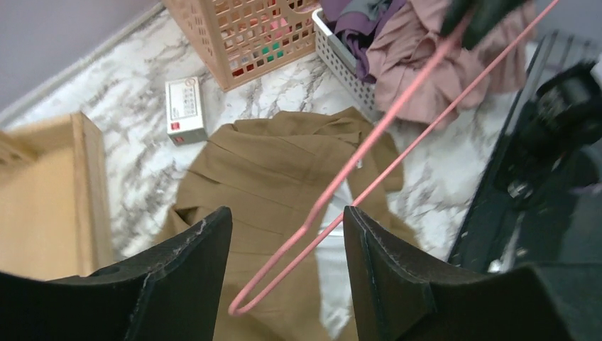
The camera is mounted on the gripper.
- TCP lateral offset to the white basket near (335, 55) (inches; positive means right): 2.5
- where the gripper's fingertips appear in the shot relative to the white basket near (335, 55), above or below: below
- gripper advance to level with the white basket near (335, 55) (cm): 40.9
